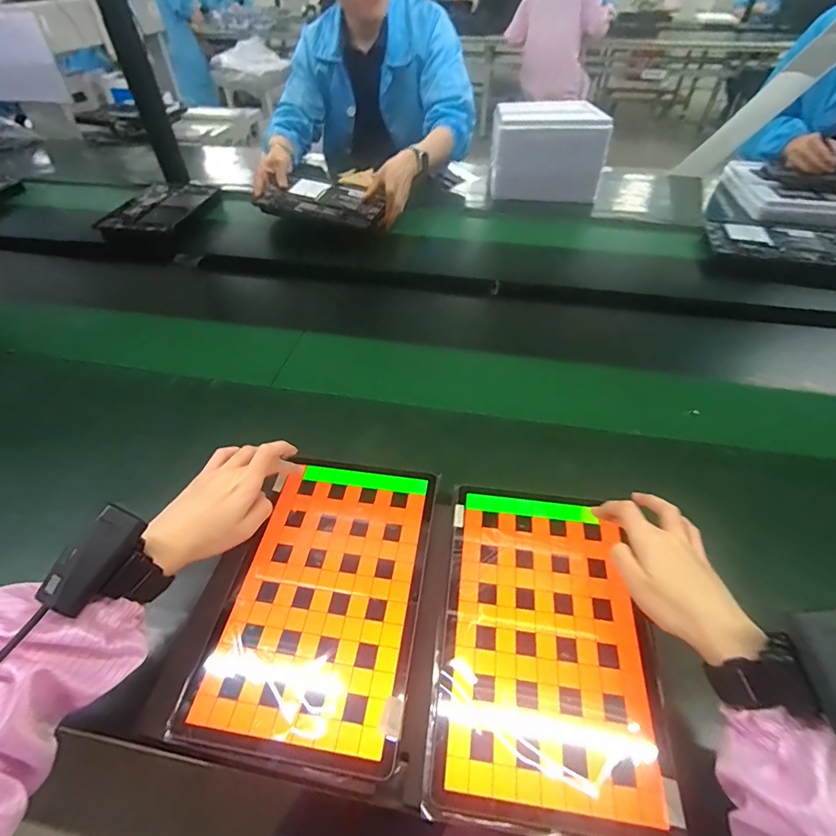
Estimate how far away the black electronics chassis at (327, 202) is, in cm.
94.0
